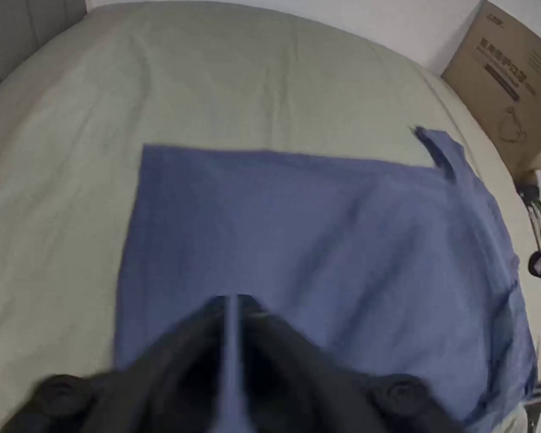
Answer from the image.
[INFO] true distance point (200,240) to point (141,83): 25 centimetres
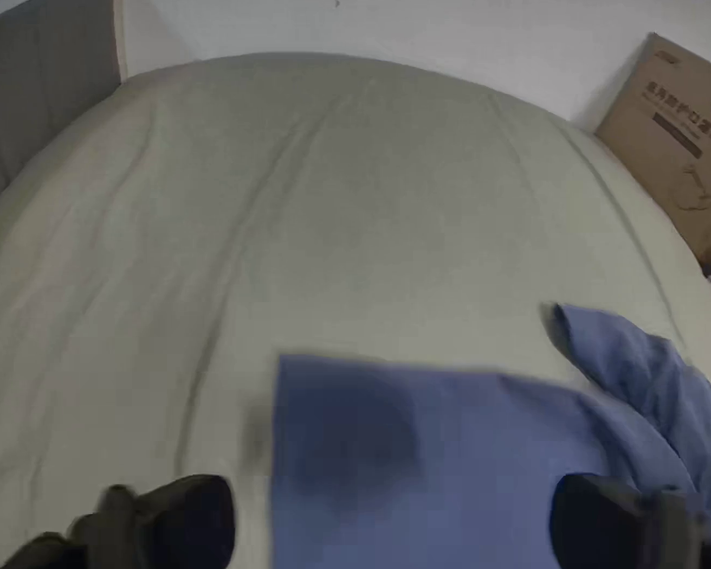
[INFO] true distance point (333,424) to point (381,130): 35 centimetres
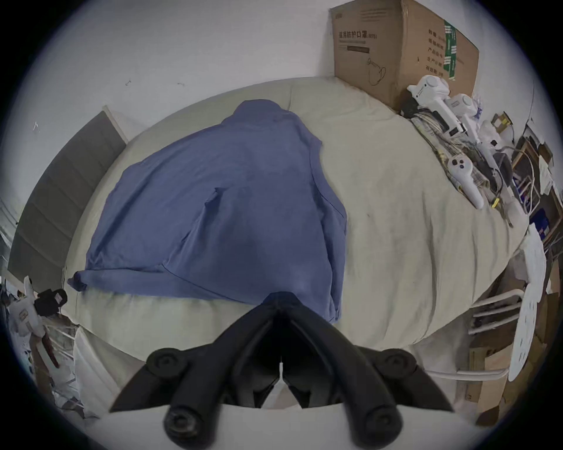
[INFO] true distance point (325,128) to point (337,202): 22 centimetres
